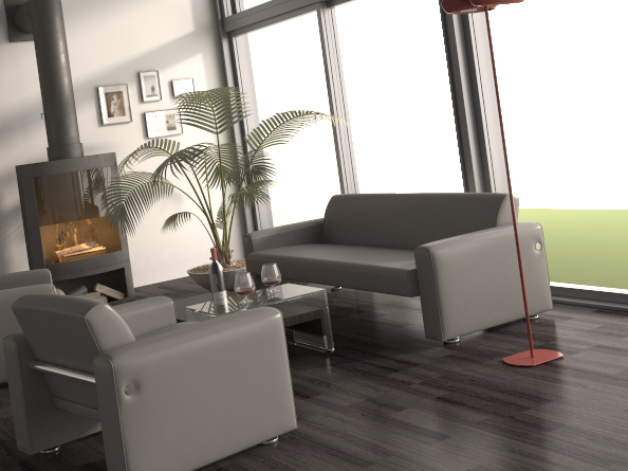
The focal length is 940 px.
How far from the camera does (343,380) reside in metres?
4.71

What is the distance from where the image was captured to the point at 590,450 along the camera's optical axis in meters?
3.49

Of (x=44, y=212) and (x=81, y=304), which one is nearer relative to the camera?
(x=81, y=304)

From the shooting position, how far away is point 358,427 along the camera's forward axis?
4.00 meters

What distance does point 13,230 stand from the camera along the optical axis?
7.82m

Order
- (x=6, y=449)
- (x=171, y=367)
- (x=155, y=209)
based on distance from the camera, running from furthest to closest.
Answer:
(x=155, y=209)
(x=6, y=449)
(x=171, y=367)

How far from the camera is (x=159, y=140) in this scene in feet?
27.9

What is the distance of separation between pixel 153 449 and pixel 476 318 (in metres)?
2.28

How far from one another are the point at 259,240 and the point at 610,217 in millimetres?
3984

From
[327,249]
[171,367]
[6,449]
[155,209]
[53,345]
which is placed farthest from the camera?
[155,209]

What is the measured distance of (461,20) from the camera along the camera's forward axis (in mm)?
6134

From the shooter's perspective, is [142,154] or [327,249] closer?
[327,249]

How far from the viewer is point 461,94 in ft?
20.2

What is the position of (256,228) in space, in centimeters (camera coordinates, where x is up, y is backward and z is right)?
(7, -897, -55)

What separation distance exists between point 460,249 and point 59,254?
145 inches

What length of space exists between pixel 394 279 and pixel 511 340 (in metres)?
0.67

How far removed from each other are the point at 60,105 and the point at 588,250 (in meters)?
4.30

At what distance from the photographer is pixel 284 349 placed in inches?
154

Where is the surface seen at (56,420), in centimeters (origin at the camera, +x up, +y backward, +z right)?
(-80, -408, -111)

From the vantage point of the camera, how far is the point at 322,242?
6.97 metres

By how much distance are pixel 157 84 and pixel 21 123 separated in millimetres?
1320

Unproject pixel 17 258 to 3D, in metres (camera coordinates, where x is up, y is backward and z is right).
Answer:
(-0.21, -7.85, -2.52)

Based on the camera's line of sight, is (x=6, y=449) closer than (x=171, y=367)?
No
